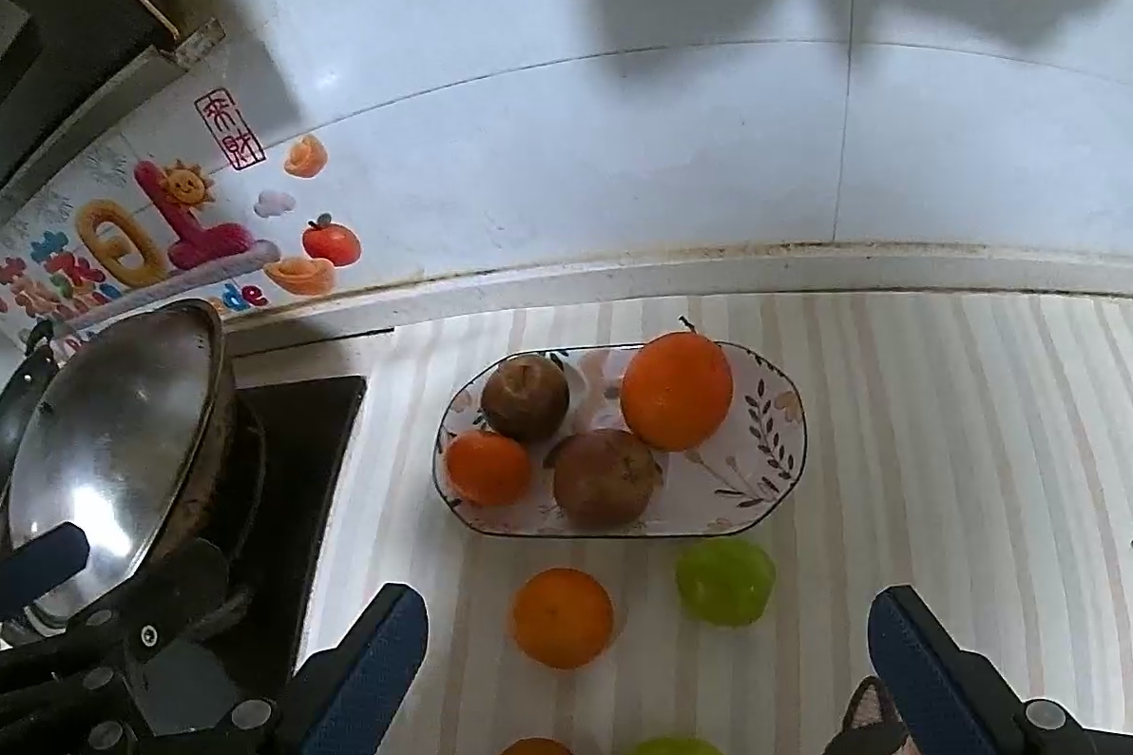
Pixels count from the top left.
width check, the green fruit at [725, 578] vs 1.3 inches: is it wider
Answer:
Yes.
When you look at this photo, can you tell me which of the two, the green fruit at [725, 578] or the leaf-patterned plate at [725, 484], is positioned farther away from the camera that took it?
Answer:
The leaf-patterned plate.
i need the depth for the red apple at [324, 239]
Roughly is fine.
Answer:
18 inches.
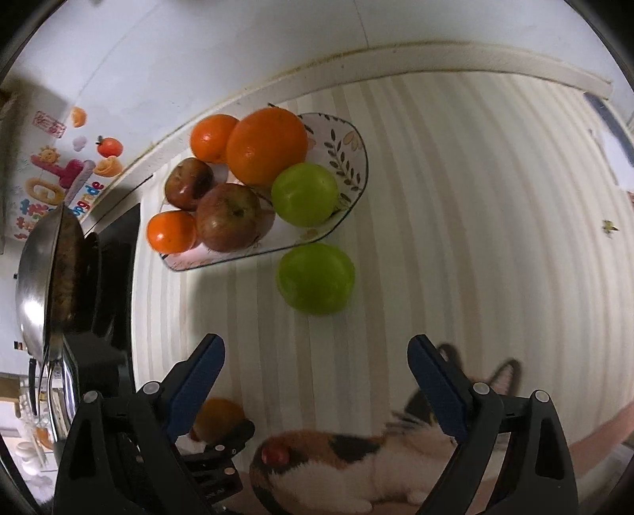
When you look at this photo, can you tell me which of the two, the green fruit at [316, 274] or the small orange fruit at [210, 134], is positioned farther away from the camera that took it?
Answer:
The small orange fruit.
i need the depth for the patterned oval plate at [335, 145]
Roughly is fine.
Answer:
9 inches.
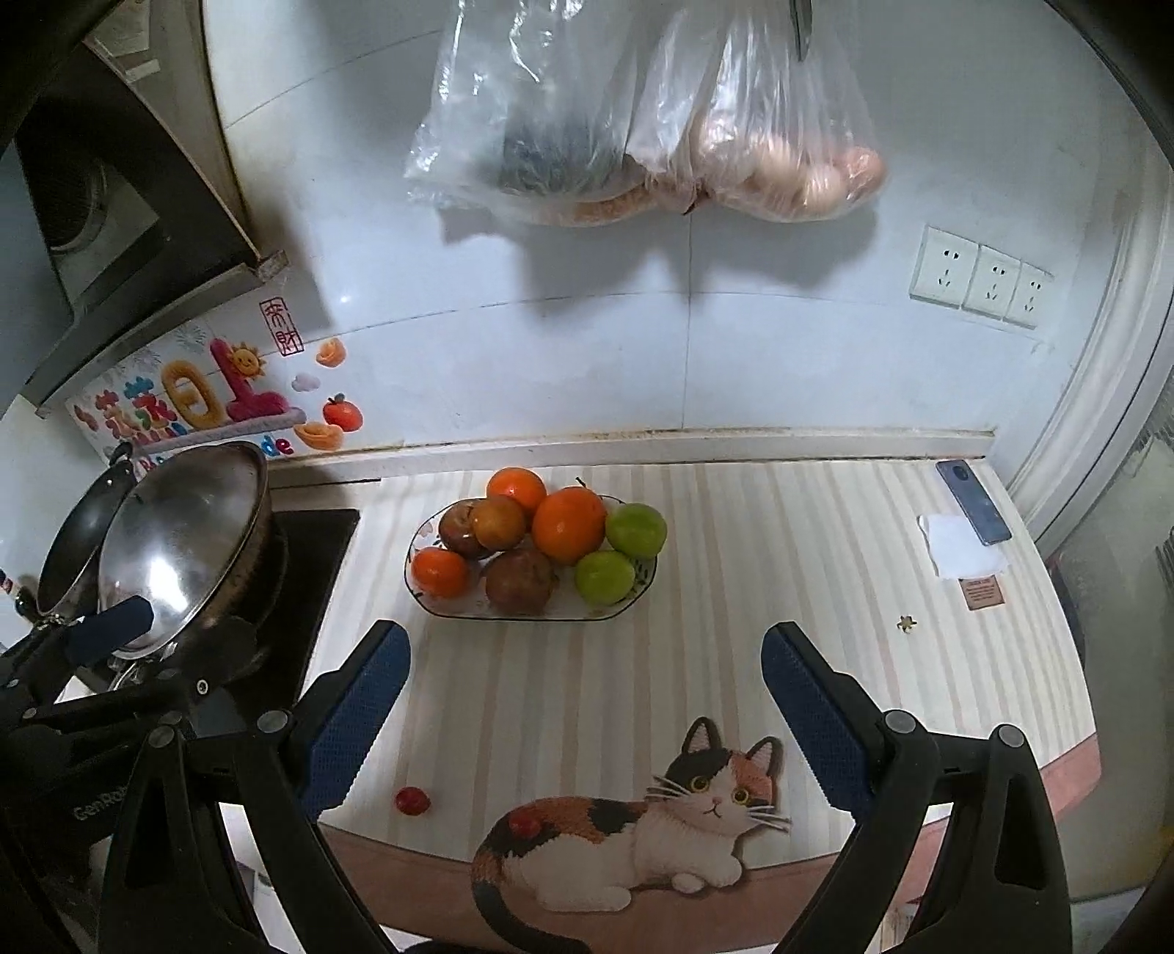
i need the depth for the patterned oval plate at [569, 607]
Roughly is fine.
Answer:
18 inches.
